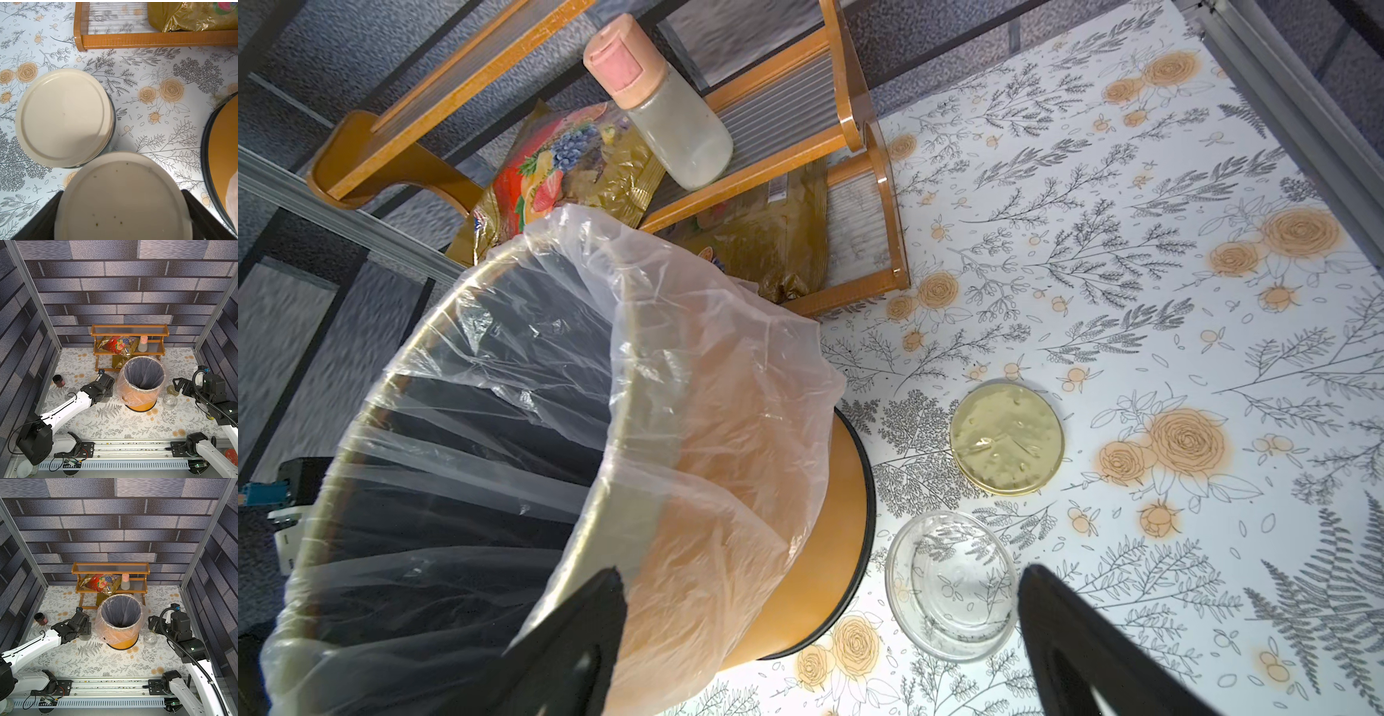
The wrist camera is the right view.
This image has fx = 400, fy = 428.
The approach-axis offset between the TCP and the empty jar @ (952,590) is 14.1 cm.
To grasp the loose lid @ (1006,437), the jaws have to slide right.
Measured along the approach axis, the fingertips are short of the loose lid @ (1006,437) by 20.1 cm.
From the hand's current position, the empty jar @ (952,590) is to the right.
